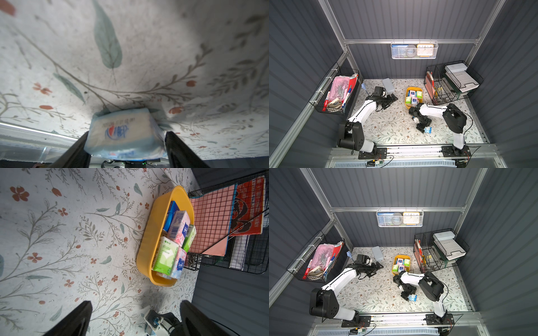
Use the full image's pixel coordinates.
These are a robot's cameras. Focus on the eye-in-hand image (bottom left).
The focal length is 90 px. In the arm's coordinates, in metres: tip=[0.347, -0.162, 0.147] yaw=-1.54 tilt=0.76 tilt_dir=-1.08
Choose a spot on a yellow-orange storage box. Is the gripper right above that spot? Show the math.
Yellow-orange storage box: at (147, 249)
Where the gripper would land: (93, 270)
Offset right in the image ≈ 0.113 m
Offset up in the image ≈ 0.034 m
Image right, in the arm's axes = (cos(yaw), sin(yaw)) = (cos(-1.54), sin(-1.54)) = (0.031, -1.000)
Image up, in the arm's axes = (-sin(yaw), cos(yaw)) = (1.000, 0.031)
Move = offset right · image right + offset up · image up = 0.113 · (0.031, -1.000) + 0.034 · (1.000, 0.031) = (0.038, -0.112) m
New position = tip + move = (0.347, -0.162) + (0.038, -0.112) = (0.385, -0.274) m
Distance to move = √(0.038² + (-0.112)²) = 0.118 m
Lined up (within 0.02 m)? 0.118 ≥ 0.02, so no
